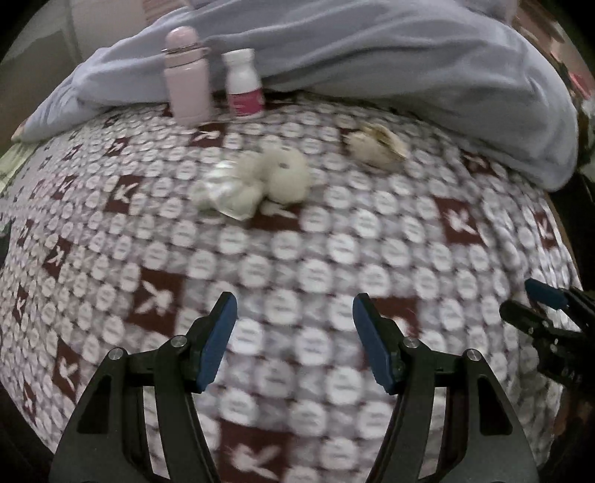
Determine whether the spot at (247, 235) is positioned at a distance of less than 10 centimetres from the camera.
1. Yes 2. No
2
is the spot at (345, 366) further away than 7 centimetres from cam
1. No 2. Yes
2
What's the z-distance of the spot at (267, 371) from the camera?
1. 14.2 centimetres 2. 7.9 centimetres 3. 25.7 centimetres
1
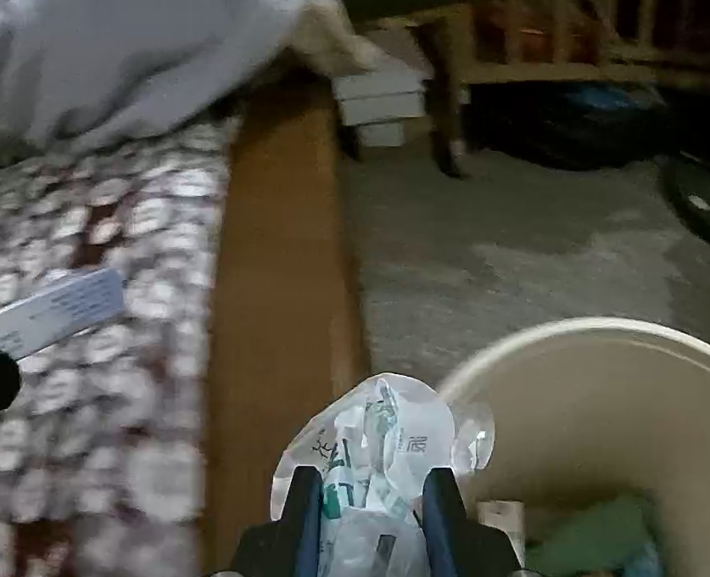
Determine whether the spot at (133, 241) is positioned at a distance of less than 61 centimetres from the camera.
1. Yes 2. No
1
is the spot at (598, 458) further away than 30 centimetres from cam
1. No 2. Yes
2
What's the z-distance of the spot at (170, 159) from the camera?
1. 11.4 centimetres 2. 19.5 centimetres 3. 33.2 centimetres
3
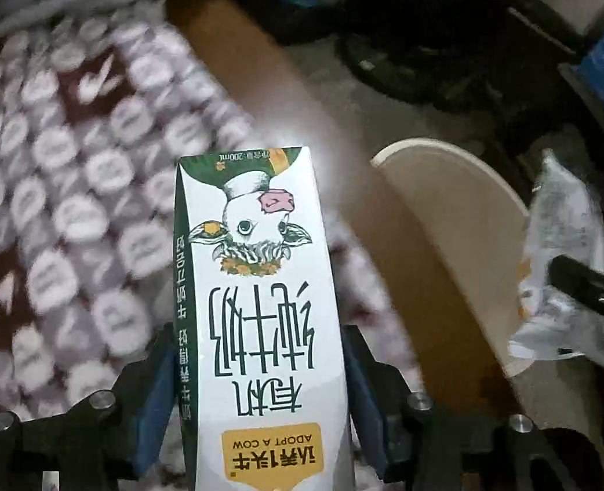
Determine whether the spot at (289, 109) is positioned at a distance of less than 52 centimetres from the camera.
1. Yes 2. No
1
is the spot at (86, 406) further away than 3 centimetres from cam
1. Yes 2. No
1
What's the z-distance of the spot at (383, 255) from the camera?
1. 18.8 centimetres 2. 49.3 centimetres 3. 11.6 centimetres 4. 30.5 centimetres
1
